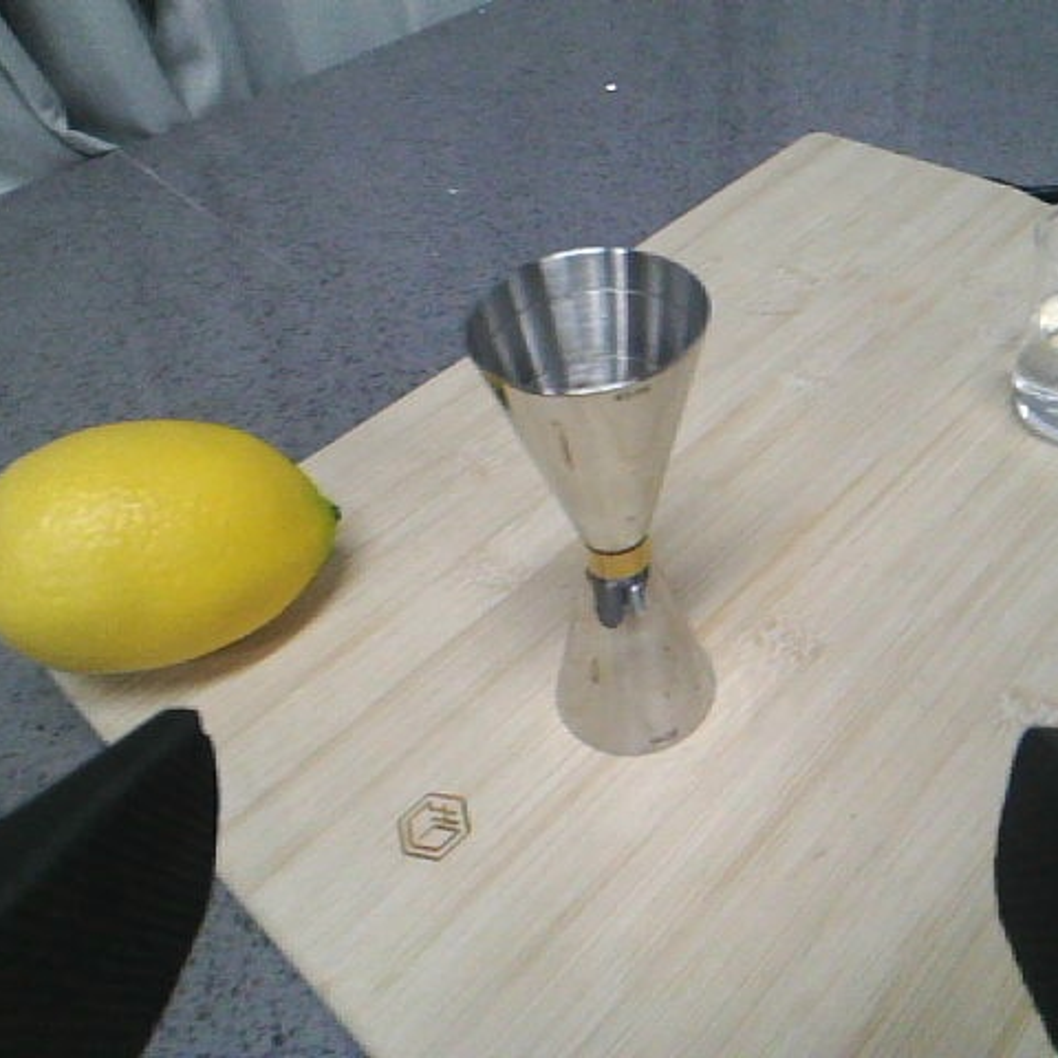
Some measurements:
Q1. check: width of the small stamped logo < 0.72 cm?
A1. no

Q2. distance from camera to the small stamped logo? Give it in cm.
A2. approx. 25.7 cm

